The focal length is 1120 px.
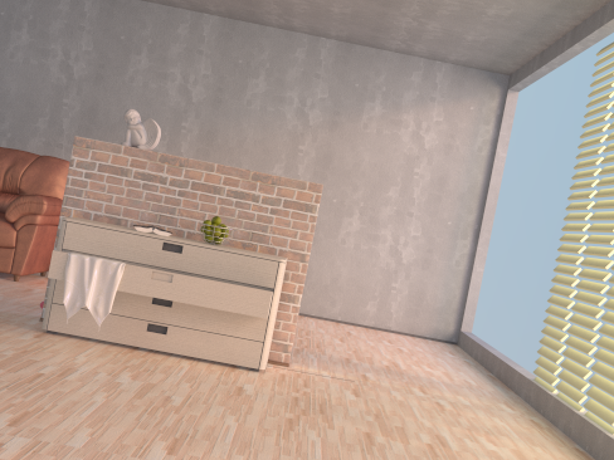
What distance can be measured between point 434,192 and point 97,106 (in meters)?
3.08

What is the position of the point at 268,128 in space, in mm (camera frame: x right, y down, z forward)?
(-337, -897, 9985)

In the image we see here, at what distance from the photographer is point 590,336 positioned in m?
5.72

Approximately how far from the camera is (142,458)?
11.6 ft

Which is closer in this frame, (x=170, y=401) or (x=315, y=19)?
(x=170, y=401)

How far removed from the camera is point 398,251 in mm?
9987

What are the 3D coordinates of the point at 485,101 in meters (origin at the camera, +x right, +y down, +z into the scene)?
(1.60, -1.16, 9.98)

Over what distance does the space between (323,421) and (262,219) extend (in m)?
1.83

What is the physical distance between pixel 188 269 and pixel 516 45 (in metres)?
3.84

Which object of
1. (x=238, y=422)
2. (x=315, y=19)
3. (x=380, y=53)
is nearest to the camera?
(x=238, y=422)

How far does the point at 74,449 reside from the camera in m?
3.48

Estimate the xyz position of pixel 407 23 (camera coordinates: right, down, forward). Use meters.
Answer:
(0.77, -1.58, 8.56)

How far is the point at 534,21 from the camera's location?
7597 mm

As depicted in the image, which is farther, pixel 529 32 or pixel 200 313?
pixel 529 32

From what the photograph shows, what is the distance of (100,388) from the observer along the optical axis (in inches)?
181

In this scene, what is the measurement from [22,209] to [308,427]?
4.33 metres

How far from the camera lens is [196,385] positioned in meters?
5.12

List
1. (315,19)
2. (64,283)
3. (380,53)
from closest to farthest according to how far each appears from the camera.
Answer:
1. (64,283)
2. (315,19)
3. (380,53)

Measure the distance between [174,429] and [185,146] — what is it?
6146 mm

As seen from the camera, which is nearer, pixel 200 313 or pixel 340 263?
pixel 200 313

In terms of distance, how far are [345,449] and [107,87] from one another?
6397 mm

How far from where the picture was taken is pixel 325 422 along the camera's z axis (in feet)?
15.6

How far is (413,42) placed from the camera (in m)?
9.29
